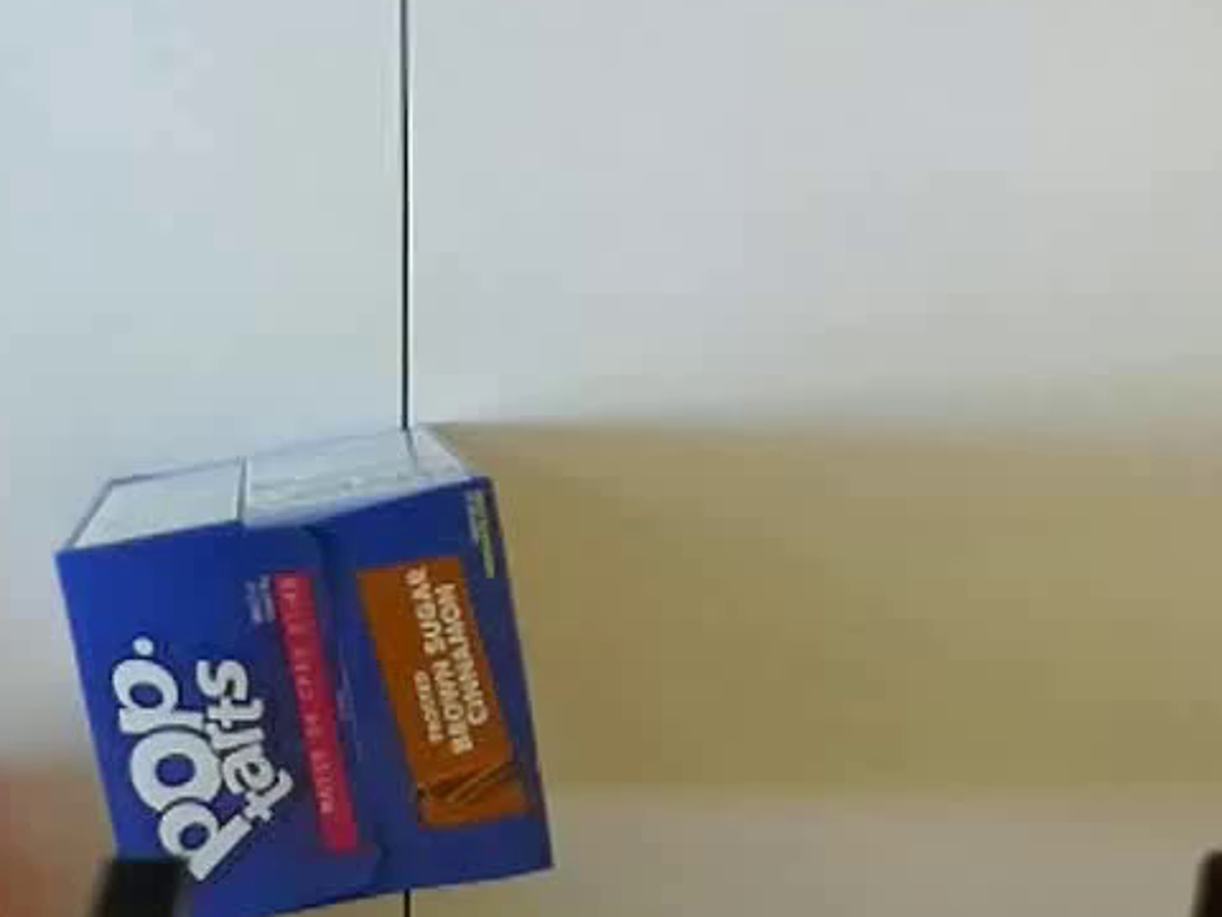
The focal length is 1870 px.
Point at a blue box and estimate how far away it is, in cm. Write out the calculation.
Position in the image: (286, 582)
Opposite edges: (91, 716), (517, 641)
Size in the image = √((517 - 91)² + (716 - 641)²) = 433 px
Physical size ≈ 9.4 cm
Depth = focal length · physical size / size in the image = 1870 · 9.4 / 433 = 40.6 cm
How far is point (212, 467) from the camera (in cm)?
51.5
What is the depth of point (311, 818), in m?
0.409
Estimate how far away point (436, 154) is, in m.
0.518
